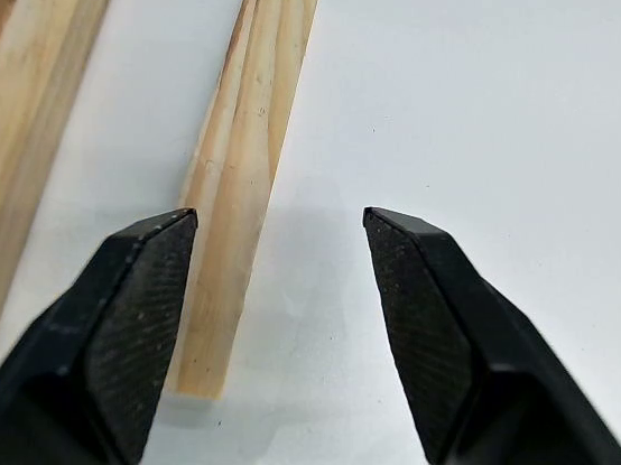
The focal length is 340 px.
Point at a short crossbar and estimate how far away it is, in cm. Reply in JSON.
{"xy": [247, 151], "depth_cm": 11.5}
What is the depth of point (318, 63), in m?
0.138
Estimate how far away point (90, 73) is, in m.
0.125
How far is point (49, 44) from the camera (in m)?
0.106
